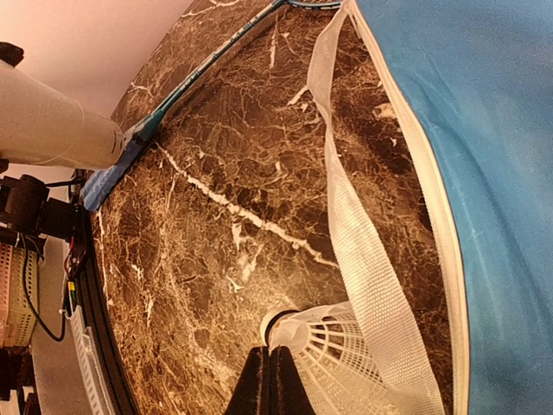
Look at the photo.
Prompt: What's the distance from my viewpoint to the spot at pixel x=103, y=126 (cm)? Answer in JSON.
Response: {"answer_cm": 26.8}

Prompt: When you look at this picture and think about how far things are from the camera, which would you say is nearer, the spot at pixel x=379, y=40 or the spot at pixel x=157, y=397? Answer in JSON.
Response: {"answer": "spot at pixel x=379, y=40"}

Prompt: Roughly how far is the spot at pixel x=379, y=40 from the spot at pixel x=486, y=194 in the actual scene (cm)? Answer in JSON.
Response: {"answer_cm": 10.4}

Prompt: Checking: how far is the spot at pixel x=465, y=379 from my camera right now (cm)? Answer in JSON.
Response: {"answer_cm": 8.2}

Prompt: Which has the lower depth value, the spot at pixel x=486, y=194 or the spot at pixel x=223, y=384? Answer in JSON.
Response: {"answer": "spot at pixel x=486, y=194"}

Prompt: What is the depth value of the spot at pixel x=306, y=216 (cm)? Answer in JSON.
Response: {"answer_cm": 17.9}

